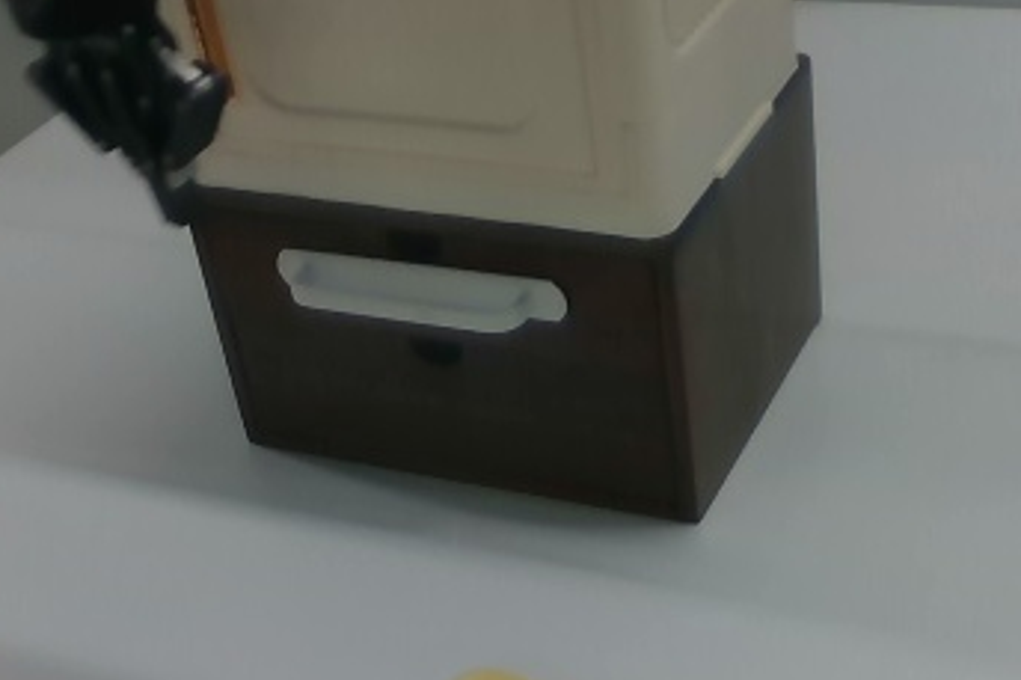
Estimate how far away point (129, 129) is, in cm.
90.7
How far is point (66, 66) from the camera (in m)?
0.90
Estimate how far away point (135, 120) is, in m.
0.90
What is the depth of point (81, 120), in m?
0.94
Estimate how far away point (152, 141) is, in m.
0.91
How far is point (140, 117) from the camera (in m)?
0.90
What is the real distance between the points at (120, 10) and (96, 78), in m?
0.06
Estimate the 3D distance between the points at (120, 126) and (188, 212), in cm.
5.8
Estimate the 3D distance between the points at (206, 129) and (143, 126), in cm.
3.1
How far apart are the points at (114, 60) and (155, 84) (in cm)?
2.3
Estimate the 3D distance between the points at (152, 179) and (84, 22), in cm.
11.2
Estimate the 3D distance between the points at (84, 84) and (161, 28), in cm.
5.6
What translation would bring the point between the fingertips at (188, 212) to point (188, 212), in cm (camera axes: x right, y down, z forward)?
0.3, 0.1, -1.6
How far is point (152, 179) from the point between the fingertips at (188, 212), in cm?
3.1
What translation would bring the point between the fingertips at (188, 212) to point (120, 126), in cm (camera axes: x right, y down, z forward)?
-2.7, -4.0, -4.4
